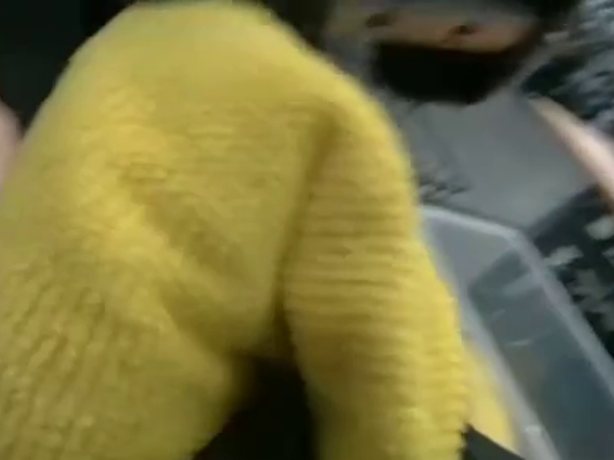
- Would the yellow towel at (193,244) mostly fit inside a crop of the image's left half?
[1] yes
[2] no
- 1
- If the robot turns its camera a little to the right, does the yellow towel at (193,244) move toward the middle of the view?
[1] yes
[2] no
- 2
